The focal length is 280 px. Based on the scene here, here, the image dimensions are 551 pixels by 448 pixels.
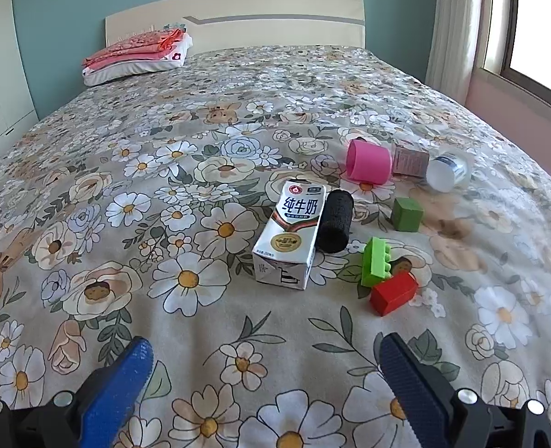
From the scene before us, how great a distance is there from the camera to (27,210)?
0.370m

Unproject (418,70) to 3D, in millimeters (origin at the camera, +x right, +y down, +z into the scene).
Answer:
(1126, -1252, 1796)

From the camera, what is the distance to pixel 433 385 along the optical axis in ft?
0.228

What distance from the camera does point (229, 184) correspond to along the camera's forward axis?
1.233ft

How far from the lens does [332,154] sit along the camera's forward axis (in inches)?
17.37

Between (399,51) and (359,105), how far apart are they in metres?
1.641

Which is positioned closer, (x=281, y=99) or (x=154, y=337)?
(x=154, y=337)

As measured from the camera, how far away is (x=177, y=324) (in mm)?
216

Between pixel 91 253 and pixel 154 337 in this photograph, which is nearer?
pixel 154 337

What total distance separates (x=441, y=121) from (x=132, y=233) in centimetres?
76.1

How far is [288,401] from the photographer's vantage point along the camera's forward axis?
170 mm

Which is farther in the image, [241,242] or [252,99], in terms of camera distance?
[252,99]

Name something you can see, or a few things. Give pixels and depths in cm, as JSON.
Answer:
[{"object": "red brick", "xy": [394, 293], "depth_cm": 21.9}, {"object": "black cylinder", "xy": [336, 220], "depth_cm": 27.3}, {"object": "pink cup", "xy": [369, 162], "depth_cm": 36.4}, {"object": "light green brick", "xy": [376, 260], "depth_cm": 24.2}, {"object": "white milk carton", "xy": [290, 235], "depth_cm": 25.4}, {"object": "flowered bedspread", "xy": [219, 392], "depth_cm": 17.4}]

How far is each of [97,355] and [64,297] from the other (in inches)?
3.59

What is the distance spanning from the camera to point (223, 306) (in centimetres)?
23.1

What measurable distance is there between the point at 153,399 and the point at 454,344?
0.246m

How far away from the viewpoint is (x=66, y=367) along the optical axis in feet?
0.569

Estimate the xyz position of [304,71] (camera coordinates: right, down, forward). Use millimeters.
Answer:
(120, -629, 1034)
